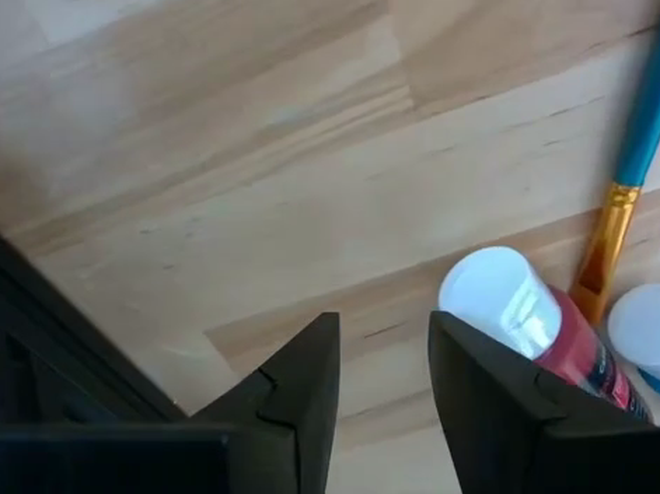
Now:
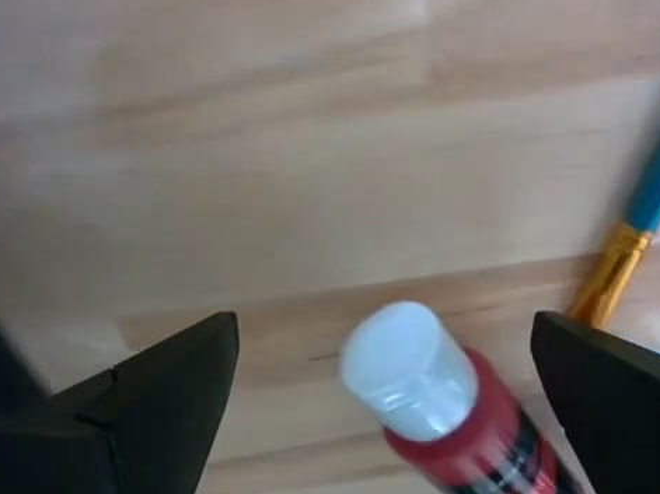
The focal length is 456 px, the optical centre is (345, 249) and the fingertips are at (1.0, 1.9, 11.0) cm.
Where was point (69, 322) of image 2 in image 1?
[168, 338]
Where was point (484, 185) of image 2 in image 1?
[483, 172]
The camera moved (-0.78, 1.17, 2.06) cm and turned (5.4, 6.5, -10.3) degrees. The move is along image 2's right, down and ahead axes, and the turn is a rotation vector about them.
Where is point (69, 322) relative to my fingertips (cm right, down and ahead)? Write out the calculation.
Same point in image 1: (168, 338)
Lens distortion: small
With the camera's turn undone = (168, 338) rotated by (-5.4, -6.5, 10.3) degrees = (83, 349)
Parallax in y = 349 - 322 = 27 px
Pixels from centre = 349 - 249 = 100 px
Depth = (focal length * move down - pixels from centre * move ahead) / parallax = (456 * 1.17 - 100 * 2.06) / 27 = (533.52 - 206) / 27 = 327.52 / 27 = 12.1 cm
Right of the camera = (x - centre x) * depth / focal length = (69 - 345) * 12.1 / 456 = -7.3 cm
Down from the camera = (y - centre y) * depth / focal length = (322 - 249) * 12.1 / 456 = 1.9 cm
From the fingertips = (right, down, depth) - fingertips = (-7.3, 1.9, 12.1) - (1.0, 1.9, 11.0) = (-8.3, 0.0, 1.1) cm
Between the fingers? no
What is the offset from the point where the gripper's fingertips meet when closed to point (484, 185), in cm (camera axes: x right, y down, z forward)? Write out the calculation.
Same point in image 1: (483, 172)
Lens distortion: small
With the camera's turn undone = (483, 172) rotated by (-5.4, -6.5, 10.3) degrees = (435, 237)
Parallax in y = 237 - 185 = 52 px
Pixels from centre = 237 - 249 = -12 px
Depth = (focal length * move down - pixels from centre * move ahead) / parallax = (456 * 1.17 - (-12) * 2.06) / 52 = (533.52 - (-24.72)) / 52 = 558.24 / 52 = 10.7 cm
Right of the camera = (x - centre x) * depth / focal length = (484 - 345) * 10.7 / 456 = 3.3 cm
Down from the camera = (y - centre y) * depth / focal length = (185 - 249) * 10.7 / 456 = -1.5 cm
From the fingertips = (right, down, depth) - fingertips = (3.3, -1.5, 10.7) - (1.0, 1.9, 11.0) = (2.3, -3.4, -0.3) cm
Between the fingers? no
